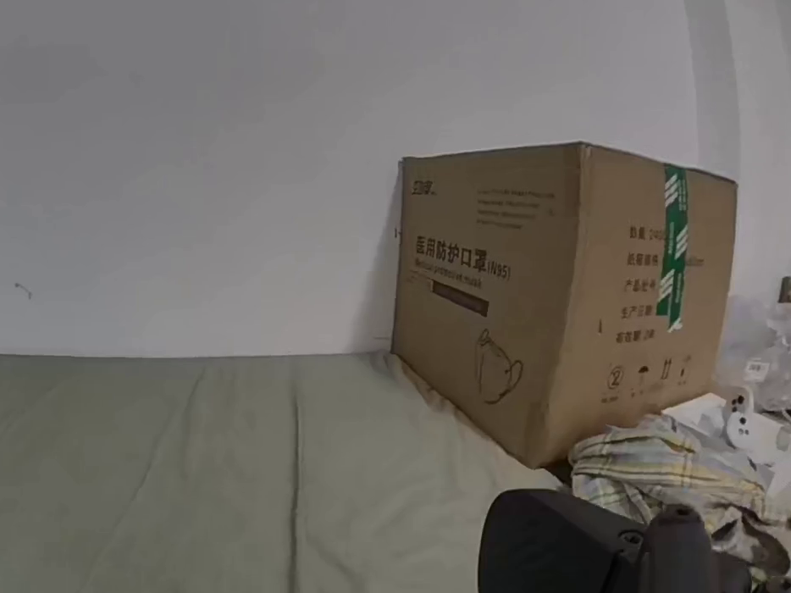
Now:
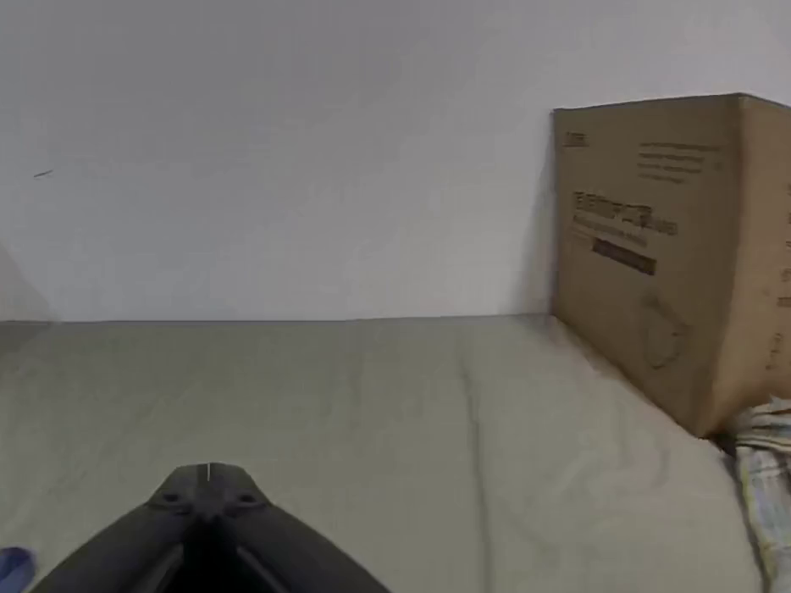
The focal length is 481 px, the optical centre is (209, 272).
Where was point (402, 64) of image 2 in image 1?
[252, 111]
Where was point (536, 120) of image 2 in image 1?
[386, 168]
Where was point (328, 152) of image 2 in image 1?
[173, 193]
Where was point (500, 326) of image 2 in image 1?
[339, 364]
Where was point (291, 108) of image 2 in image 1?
[140, 150]
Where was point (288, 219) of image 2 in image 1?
[131, 258]
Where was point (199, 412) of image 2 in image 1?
[28, 445]
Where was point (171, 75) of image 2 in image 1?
[27, 111]
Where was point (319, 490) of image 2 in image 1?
[133, 521]
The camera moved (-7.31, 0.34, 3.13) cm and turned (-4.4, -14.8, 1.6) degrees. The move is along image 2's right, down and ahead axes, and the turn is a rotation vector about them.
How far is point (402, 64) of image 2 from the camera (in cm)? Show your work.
In image 1: (252, 111)
Lens distortion: too large to triangulate
Estimated depth ≈ 95.1 cm
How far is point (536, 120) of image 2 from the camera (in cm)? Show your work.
In image 1: (386, 168)
Lens distortion: too large to triangulate
Estimated depth ≈ 92.0 cm
